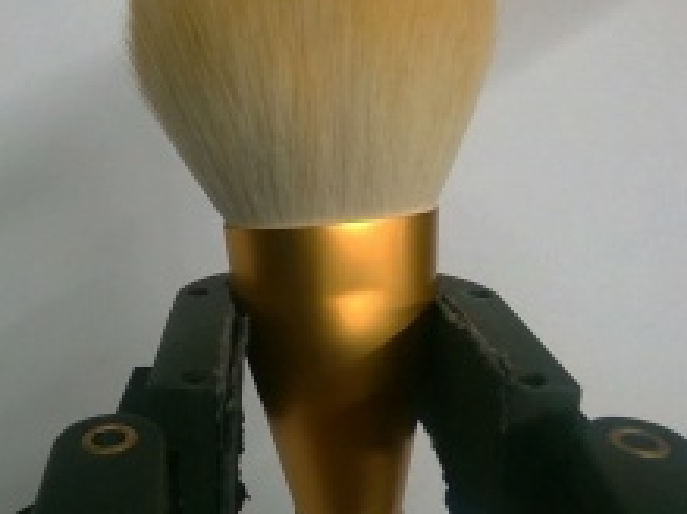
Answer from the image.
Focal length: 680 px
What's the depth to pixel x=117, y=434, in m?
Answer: That's 0.067 m.
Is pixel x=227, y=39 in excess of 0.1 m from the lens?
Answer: No.
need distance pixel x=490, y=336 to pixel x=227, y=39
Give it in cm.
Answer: Roughly 4.5 cm.
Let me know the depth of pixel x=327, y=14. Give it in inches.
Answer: The depth is 2.8 in.
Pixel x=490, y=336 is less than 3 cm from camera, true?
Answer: No.
